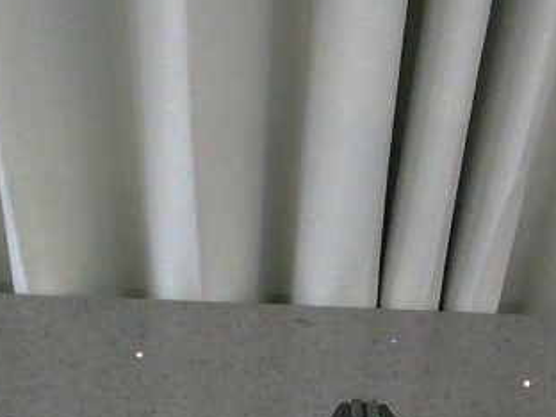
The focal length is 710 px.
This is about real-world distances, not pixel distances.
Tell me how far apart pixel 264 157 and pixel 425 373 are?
0.219 metres

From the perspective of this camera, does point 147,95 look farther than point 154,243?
No

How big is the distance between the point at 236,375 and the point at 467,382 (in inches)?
7.20

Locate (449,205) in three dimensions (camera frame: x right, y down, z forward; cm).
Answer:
(14.5, -0.1, 60.1)

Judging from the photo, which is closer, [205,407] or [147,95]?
[205,407]

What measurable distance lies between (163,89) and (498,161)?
270 mm

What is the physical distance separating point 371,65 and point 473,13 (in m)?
0.079

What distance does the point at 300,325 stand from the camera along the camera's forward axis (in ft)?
2.009

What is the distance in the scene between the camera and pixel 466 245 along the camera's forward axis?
62.4cm

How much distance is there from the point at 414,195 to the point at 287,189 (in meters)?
0.109

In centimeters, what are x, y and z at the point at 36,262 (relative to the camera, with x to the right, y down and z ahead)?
(-21.0, 4.8, 62.0)

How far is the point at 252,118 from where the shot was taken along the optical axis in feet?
1.887

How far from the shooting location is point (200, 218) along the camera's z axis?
593 mm

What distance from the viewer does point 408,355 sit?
22.76 inches

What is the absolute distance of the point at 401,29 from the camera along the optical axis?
1.729 feet

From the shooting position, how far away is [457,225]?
632 millimetres

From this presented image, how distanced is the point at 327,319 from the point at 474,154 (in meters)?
0.188

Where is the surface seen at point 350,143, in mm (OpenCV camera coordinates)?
(57, -50, 565)

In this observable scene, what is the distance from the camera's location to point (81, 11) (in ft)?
1.801

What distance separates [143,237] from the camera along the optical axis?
25.44 inches

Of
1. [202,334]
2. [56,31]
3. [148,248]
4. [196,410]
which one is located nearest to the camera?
[196,410]

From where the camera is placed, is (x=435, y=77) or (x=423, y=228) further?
(x=423, y=228)

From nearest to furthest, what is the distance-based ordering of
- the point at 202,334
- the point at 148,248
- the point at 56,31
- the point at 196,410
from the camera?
the point at 196,410 < the point at 56,31 < the point at 202,334 < the point at 148,248
